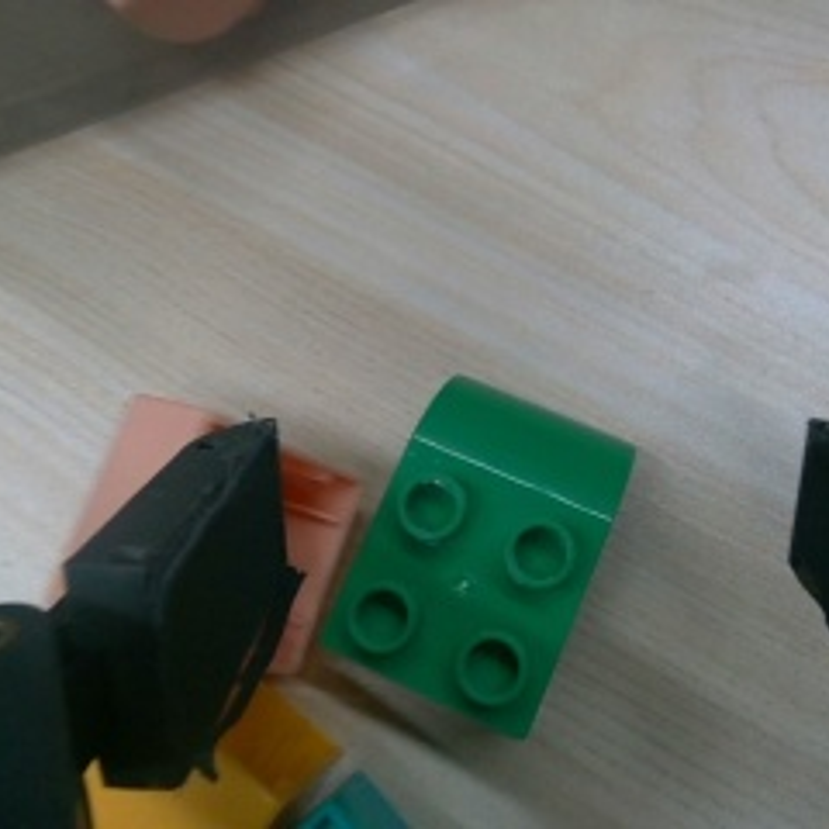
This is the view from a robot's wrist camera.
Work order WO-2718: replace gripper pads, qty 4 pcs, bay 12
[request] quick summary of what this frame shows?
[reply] A green toy brick with four studs and a curved end sits on a light wood-grain surface between black gripper fingers, with salmon, yellow and teal pieces partly in view nearby.
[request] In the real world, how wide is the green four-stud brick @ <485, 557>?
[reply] Roughly 31 millimetres
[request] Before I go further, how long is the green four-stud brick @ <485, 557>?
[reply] Roughly 45 millimetres
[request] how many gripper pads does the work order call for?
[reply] It calls for 4 pcs.
